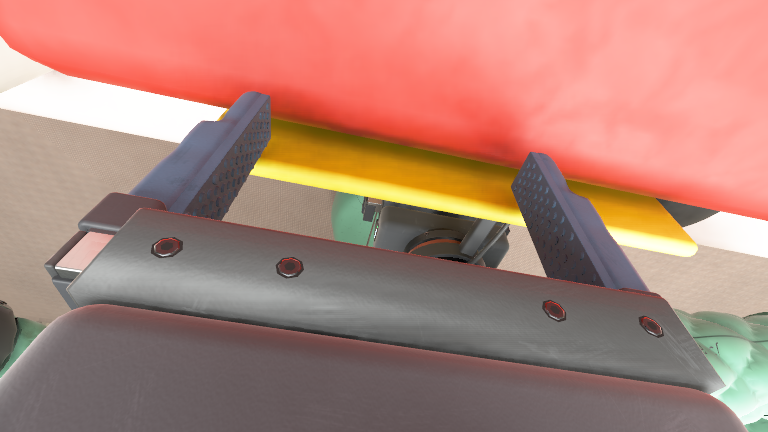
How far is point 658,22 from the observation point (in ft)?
0.420

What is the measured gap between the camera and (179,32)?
13.7 cm

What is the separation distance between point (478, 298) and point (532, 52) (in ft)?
0.382

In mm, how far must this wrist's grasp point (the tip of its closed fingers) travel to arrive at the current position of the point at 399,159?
30

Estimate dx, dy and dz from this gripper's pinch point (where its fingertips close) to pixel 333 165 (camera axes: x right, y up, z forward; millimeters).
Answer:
(-31, -7, 14)

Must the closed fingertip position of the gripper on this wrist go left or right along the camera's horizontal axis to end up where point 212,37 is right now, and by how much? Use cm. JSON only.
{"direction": "left", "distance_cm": 7.6}

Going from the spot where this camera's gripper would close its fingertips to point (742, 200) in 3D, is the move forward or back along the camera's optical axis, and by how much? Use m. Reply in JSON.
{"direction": "forward", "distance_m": 0.033}

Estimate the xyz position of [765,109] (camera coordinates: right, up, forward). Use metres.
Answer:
(0.165, 0.046, 0.148)

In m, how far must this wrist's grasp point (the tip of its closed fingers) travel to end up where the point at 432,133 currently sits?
0.024

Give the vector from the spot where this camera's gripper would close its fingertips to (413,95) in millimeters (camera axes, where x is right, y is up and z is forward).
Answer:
(6, 22, 1)

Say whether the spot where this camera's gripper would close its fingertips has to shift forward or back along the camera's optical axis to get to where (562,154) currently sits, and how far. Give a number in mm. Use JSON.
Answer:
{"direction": "forward", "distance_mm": 18}

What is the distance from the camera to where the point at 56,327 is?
0.045 m

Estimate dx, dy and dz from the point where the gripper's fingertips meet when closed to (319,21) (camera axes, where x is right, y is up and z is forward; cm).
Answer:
(-3.2, 4.4, -1.7)

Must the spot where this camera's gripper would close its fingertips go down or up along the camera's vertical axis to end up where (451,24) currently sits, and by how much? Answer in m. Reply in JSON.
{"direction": "up", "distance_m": 0.042}

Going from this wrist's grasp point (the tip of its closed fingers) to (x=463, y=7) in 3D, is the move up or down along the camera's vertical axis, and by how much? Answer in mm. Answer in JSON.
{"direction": "up", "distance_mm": 46}

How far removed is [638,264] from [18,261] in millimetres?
3137

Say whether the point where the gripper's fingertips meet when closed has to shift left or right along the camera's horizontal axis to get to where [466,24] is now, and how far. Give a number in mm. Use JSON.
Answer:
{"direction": "right", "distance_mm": 25}

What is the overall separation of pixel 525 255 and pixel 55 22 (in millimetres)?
1698

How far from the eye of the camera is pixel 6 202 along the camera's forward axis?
152.6 cm

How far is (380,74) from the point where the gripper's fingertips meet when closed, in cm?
3.0
